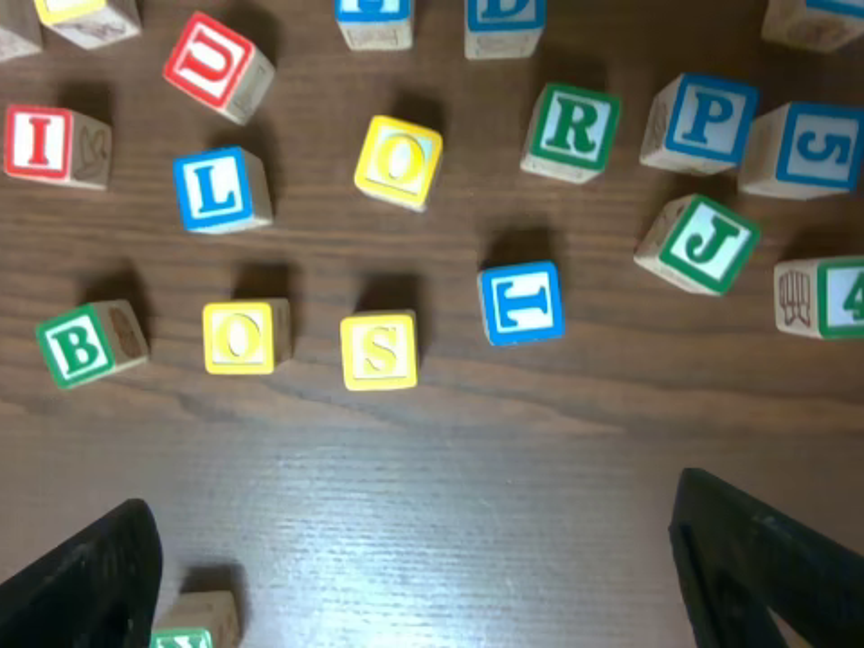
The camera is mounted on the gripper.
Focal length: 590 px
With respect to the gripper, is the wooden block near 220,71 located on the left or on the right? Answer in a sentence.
For alignment with the wooden block near 220,71, the direction of travel is left.
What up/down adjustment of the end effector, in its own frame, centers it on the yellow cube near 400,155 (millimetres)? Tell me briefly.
It's 34 millimetres up in the gripper's frame.
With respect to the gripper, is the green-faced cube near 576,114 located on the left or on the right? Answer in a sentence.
For alignment with the green-faced cube near 576,114, the direction of travel is right.
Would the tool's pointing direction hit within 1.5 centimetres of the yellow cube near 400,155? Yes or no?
no
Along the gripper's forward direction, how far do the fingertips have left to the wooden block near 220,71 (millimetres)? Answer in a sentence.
Depth-wise, along the approach, the wooden block near 220,71 lies in front of the fingers by 185 millimetres.
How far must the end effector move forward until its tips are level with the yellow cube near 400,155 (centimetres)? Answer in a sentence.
The axial distance from the jaws to the yellow cube near 400,155 is 16.9 centimetres.
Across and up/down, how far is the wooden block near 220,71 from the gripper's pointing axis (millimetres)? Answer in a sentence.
Move the gripper 73 millimetres to the left and 65 millimetres up.
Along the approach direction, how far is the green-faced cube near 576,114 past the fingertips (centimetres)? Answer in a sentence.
For the fingertips to be even with the green-faced cube near 576,114, the arm must advance 16.9 centimetres.
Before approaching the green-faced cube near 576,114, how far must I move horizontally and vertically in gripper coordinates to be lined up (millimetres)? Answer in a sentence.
Move the gripper 69 millimetres to the right and 50 millimetres up.
